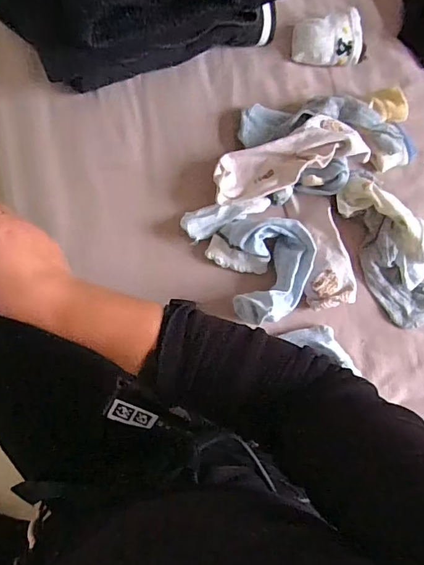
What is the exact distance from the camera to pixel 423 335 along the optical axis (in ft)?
1.83

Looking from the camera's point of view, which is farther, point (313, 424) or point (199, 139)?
point (199, 139)

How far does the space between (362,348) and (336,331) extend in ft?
0.13

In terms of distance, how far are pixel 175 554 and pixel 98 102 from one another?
0.52 metres

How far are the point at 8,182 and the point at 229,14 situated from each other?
0.33 m

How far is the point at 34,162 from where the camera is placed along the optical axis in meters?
0.58

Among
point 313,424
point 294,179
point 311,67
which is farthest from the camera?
point 311,67

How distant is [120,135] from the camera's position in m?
0.57

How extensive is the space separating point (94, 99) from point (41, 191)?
13.3 centimetres

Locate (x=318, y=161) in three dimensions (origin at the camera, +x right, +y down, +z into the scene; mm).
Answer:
(122, -135, 523)

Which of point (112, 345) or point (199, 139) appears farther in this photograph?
point (199, 139)

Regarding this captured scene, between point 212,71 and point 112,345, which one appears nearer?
point 112,345

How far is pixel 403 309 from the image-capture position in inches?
21.79

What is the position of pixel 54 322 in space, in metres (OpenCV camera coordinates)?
(-0.119, 0.031, 0.330)

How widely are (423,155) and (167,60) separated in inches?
13.37

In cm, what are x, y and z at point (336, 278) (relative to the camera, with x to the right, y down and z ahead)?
(14.6, -0.3, 52.5)

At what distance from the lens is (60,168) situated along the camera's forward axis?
573 millimetres

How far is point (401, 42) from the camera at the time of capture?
0.62 m

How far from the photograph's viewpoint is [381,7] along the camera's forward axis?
2.065 ft

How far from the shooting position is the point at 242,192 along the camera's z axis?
0.54 meters

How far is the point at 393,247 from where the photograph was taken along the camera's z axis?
21.13 inches

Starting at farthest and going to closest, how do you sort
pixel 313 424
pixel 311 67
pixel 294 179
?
pixel 311 67 → pixel 294 179 → pixel 313 424

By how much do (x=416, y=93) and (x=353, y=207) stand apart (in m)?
0.19
